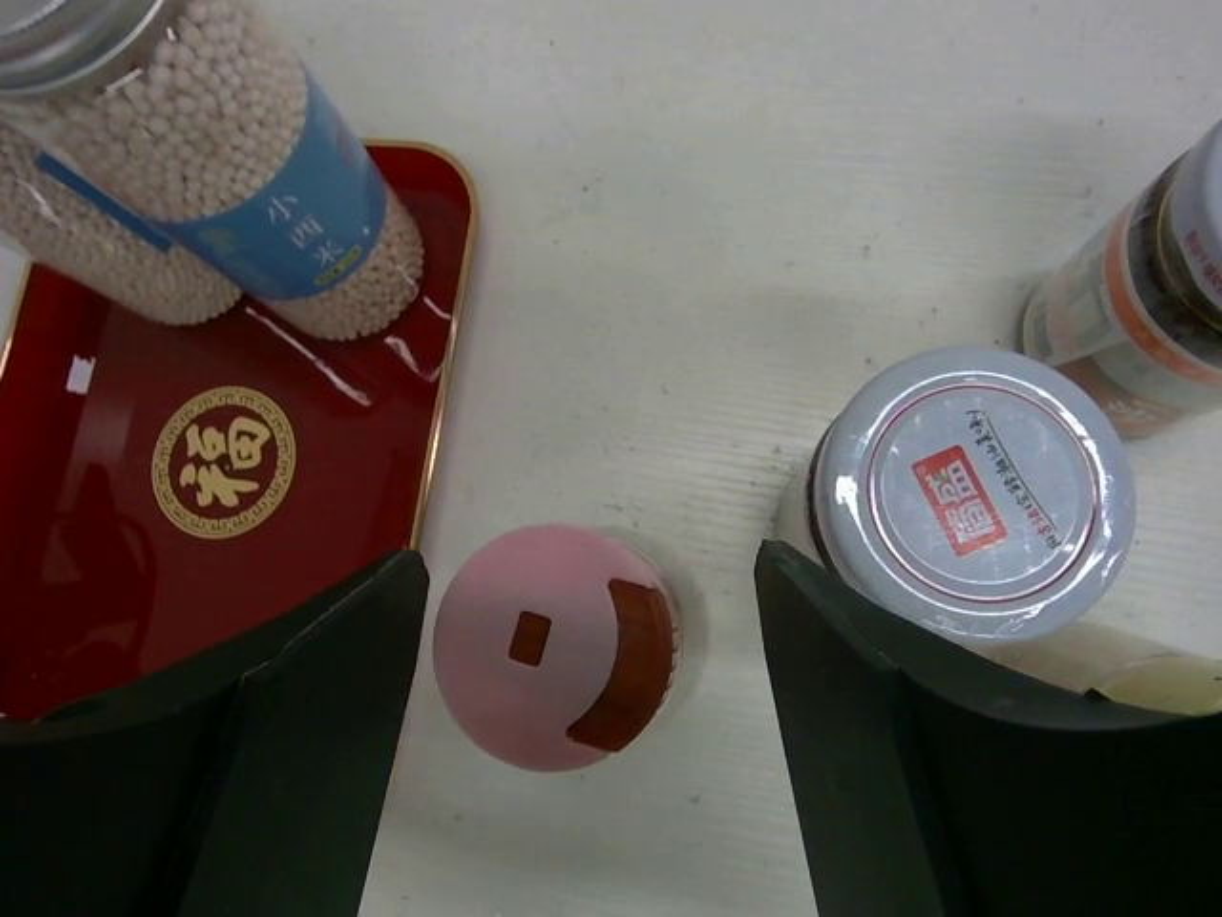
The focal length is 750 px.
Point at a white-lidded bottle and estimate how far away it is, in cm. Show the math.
Position in the image: (974, 493)
Endpoints: (846, 406), (1110, 585)
Size in pixels = √((1110 − 846)² + (585 − 406)²) = 319 px
Physical size ≈ 6.1 cm
Depth = focal length × physical size ÷ size in pixels = 750 × 6.1 ÷ 319 = 14.3 cm
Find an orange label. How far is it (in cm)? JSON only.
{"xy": [1119, 281], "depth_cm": 18.7}
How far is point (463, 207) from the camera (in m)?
0.27
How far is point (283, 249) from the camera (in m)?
0.21
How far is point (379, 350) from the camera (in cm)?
27.1
